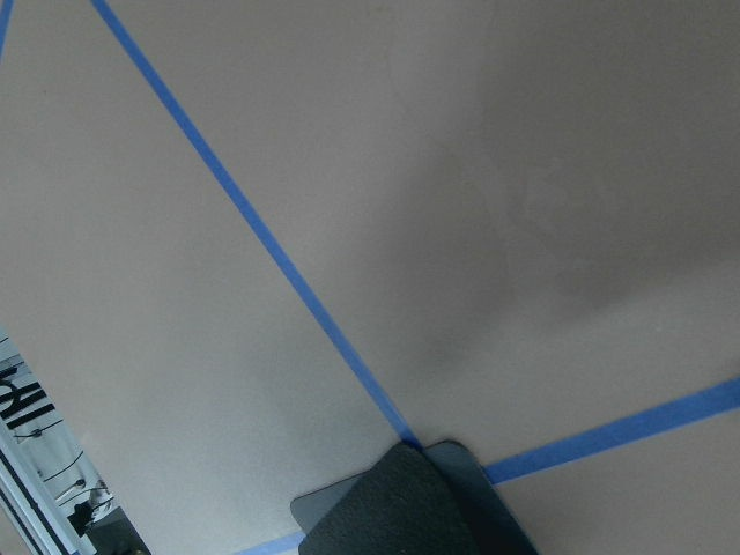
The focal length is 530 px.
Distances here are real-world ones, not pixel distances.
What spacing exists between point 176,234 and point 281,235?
93 mm

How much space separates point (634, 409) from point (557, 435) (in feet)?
0.12

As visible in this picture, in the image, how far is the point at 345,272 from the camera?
26.7 centimetres

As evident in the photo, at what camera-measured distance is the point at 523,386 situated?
230mm

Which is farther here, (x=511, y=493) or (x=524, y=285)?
(x=511, y=493)

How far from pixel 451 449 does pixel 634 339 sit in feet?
0.35

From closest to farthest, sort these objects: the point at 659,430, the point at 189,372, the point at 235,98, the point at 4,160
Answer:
1. the point at 659,430
2. the point at 235,98
3. the point at 189,372
4. the point at 4,160

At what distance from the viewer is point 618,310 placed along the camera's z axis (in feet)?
0.64

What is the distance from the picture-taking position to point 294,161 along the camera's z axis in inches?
10.32

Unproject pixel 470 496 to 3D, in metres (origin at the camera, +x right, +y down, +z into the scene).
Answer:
(0.049, 0.109, 0.263)

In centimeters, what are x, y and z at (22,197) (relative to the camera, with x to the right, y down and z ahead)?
(-29.2, -6.6, 44.7)

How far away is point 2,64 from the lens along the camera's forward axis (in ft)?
1.28

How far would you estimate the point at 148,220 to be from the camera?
35.2cm

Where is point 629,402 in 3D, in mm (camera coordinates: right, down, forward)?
(100, 49, 205)

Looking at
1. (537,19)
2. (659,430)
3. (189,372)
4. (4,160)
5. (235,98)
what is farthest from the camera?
(4,160)

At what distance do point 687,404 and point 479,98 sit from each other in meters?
0.14

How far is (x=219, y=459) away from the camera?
40.3 centimetres

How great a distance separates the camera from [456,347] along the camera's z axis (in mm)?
244

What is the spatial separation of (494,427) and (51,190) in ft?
1.23

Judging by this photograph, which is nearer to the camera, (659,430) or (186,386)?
(659,430)

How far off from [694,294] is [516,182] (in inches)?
2.83

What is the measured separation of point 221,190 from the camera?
300mm

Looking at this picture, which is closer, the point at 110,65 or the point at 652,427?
the point at 652,427
